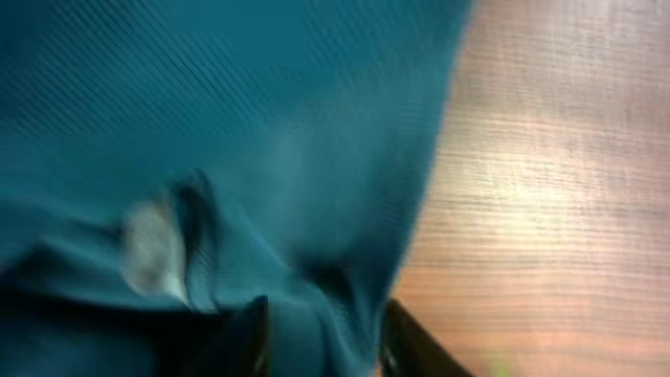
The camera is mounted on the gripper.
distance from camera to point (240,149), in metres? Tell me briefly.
Point (240,149) appears at a camera distance of 0.130 m.
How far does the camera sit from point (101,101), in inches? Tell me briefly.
From where the picture was taken, point (101,101) is about 4.4 in away.
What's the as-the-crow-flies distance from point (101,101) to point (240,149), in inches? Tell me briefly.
The real-world distance between point (101,101) and point (240,149) is approximately 1.9 in.
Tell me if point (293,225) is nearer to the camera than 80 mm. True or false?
false
